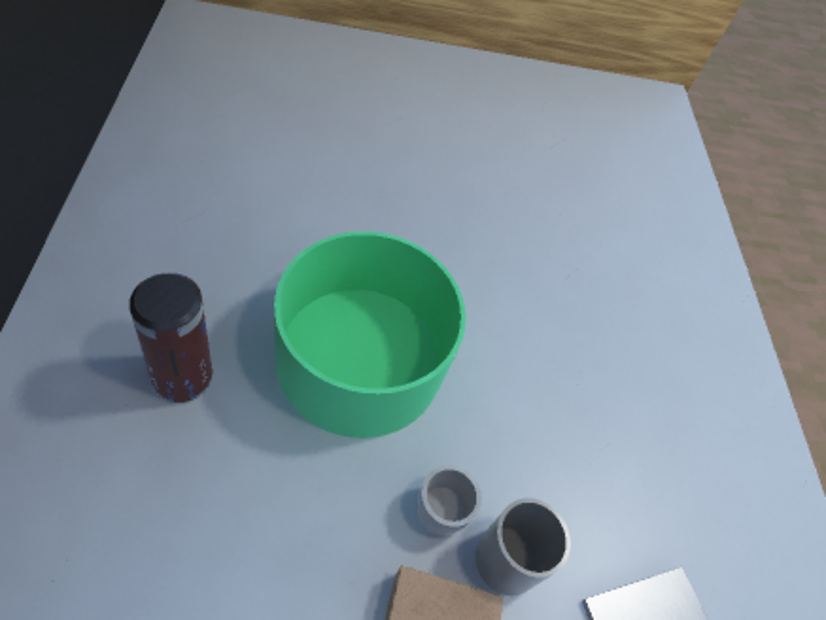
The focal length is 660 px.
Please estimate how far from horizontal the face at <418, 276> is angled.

89 deg.

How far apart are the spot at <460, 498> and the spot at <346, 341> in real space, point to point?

7.2 inches.

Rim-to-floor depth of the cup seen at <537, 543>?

2.7 inches.

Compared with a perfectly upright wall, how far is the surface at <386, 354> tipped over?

90 deg.

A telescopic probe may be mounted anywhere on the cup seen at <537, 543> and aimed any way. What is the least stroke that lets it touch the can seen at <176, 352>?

10.8 inches.

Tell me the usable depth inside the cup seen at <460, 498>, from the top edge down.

1.4 inches.

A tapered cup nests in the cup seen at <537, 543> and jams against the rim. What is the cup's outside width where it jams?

2.0 inches.

